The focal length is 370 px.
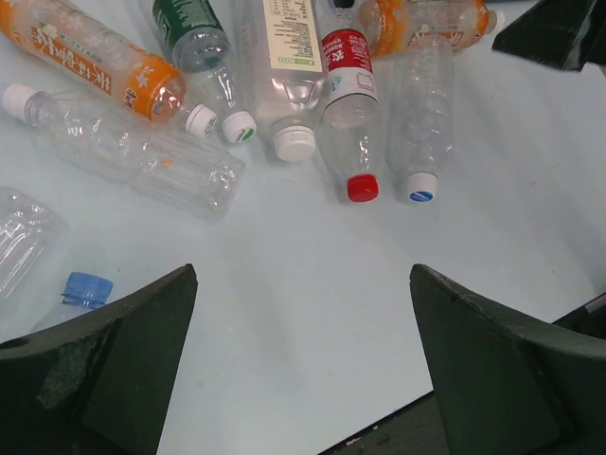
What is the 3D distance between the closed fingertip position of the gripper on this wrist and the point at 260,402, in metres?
0.23

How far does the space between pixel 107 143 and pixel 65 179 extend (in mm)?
58

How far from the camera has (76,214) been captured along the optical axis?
333 mm

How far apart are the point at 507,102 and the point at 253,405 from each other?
51.7cm

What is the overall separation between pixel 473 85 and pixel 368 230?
289 millimetres

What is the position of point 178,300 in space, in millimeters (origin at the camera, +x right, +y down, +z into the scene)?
(-46, 25, 132)

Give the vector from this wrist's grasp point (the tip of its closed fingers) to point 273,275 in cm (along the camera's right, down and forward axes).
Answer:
(-3.1, 2.6, 21.4)

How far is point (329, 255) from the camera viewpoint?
15.16 inches

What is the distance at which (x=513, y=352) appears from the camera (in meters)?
0.07

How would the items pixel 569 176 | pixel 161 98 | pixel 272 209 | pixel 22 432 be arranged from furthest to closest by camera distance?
pixel 569 176 > pixel 272 209 > pixel 161 98 > pixel 22 432

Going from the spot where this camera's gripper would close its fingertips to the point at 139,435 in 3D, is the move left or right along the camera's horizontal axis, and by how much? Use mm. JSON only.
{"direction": "left", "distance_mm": 45}

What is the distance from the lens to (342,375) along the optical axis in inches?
13.83

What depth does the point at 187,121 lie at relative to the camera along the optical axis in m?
0.35

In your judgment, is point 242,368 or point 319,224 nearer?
point 242,368

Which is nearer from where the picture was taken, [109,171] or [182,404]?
[182,404]

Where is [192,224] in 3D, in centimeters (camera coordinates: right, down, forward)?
(-11.0, -0.6, 35.8)

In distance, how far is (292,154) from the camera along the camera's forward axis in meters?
0.37

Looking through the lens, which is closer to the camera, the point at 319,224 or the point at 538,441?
the point at 538,441

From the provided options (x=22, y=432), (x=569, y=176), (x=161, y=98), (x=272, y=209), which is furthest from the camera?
(x=569, y=176)

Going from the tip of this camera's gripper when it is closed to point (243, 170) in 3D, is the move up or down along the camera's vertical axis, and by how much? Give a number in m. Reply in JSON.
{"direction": "up", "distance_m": 0.078}

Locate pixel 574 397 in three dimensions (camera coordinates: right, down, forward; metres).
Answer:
(0.041, 0.025, 0.055)

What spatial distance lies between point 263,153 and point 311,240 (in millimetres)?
109

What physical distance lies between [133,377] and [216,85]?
32.3cm

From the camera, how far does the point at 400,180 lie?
0.44 meters

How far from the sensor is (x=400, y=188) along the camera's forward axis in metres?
0.43

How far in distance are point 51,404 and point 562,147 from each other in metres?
0.64

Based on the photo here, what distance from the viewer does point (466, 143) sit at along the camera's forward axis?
481mm
